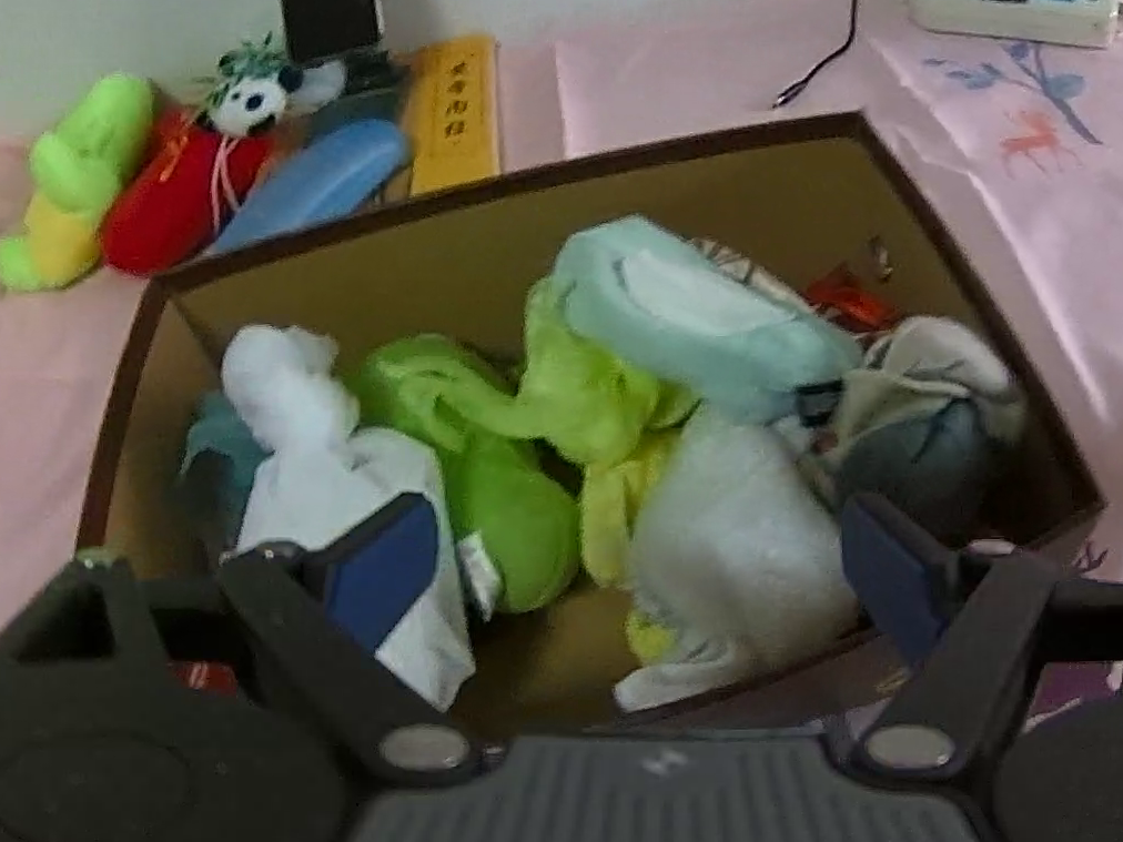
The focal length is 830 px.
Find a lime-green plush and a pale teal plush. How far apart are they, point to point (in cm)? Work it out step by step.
Lime-green plush: pixel (468, 457), depth: about 27.9 cm
Pale teal plush: pixel (701, 313), depth: about 25.8 cm
Offset across the image: about 9.5 cm
Depth offset = 27.9 - 25.8 = 2.1 cm
Straight-line distance = sqrt(offset across the image^2 + depth offset^2) = sqrt(9.5^2 + 2.1^2) = 9.7 cm
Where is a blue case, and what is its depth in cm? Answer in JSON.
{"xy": [324, 180], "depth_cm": 45.3}
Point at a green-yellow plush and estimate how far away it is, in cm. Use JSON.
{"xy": [80, 180], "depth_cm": 44.0}
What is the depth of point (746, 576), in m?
0.214
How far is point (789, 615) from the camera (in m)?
0.208
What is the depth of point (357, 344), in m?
0.346
